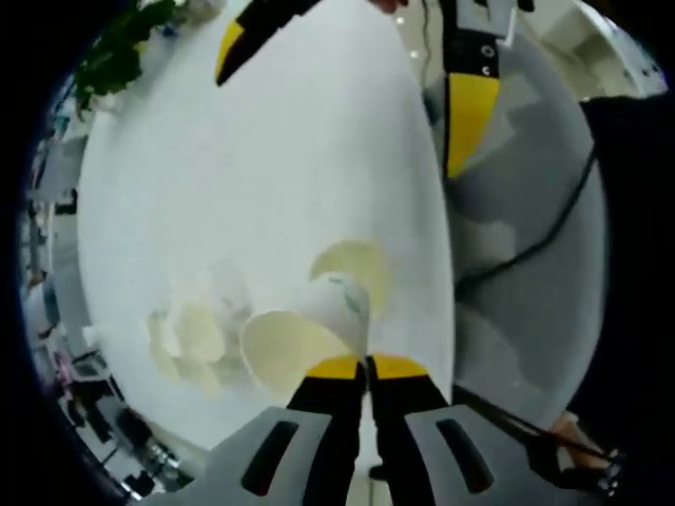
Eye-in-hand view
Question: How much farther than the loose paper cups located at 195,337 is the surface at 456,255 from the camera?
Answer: 7.0 cm

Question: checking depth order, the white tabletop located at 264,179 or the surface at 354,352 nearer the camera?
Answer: the surface at 354,352

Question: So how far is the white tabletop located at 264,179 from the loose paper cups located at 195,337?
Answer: 20.9 cm

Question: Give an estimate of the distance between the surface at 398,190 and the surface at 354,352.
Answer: 19.6 cm

